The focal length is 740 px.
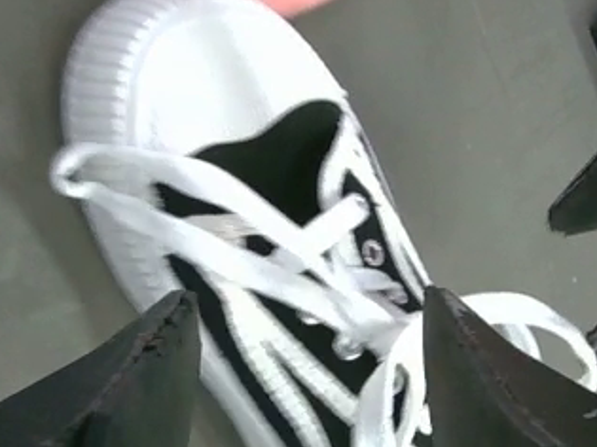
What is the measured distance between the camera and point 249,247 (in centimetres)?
20.6

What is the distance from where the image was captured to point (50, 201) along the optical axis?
218 mm

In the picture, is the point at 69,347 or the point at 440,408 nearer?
the point at 440,408

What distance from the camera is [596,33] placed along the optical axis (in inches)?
16.20

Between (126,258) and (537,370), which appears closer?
(537,370)

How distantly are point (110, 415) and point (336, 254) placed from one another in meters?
0.137

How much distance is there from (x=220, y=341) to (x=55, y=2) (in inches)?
4.40

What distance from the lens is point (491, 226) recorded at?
353 millimetres

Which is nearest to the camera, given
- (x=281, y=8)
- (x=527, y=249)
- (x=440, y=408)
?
(x=440, y=408)

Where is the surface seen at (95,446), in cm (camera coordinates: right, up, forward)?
(-2.2, -2.5, 8.2)

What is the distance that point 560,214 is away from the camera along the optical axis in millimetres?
251

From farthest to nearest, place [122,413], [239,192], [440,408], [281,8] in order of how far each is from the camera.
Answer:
[281,8]
[239,192]
[440,408]
[122,413]

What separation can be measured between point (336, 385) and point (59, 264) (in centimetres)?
8.9

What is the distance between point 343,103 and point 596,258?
234mm

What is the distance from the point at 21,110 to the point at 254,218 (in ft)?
0.246

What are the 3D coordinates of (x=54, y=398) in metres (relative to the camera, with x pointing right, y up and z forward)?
(-0.030, -0.021, 0.090)

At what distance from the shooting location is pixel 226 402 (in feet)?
0.754

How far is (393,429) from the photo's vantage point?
19.9cm

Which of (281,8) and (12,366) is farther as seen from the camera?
(281,8)

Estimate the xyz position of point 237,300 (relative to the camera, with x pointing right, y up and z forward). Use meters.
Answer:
(-0.017, -0.021, 0.203)

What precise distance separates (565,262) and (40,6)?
0.959ft

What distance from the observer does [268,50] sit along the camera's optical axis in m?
0.222

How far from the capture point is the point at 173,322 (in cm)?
12.4
